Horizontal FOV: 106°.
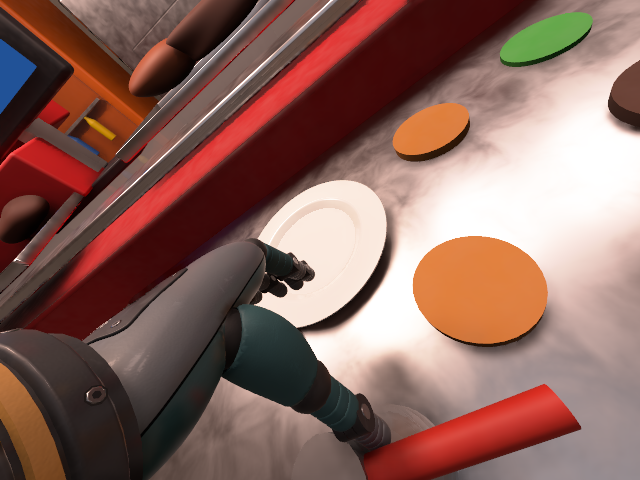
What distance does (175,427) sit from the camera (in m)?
0.063

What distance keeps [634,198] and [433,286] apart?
0.181 meters

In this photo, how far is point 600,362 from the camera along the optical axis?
17.4 cm

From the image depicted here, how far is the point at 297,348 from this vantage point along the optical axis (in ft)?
0.324

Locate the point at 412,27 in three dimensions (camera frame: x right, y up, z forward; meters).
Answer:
(0.181, 0.417, 0.478)

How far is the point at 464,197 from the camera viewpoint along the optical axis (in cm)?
29.8

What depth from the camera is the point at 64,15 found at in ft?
6.060

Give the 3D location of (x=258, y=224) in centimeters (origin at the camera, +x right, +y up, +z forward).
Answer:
(-13.4, 3.4, 52.9)

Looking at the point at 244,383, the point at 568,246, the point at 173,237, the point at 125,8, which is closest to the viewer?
the point at 244,383

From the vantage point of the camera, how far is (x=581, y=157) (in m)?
0.251

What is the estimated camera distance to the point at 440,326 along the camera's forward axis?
228 millimetres

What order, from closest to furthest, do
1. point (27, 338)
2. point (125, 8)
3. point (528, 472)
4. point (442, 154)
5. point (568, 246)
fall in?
point (27, 338) → point (528, 472) → point (568, 246) → point (442, 154) → point (125, 8)

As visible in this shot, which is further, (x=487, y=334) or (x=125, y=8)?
(x=125, y=8)

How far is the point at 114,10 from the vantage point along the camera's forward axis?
60.74 inches

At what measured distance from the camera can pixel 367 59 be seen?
1.627ft

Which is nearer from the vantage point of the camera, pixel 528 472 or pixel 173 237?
pixel 528 472

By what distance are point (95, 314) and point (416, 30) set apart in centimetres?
117.4

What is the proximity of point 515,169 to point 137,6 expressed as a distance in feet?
7.722

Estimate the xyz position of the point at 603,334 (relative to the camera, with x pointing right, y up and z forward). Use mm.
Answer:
(209, -70, 180)

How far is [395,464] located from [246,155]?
0.582 m

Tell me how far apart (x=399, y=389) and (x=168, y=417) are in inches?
8.87

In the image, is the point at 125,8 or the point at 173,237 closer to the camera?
the point at 173,237

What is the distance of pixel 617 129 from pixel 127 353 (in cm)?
42.0
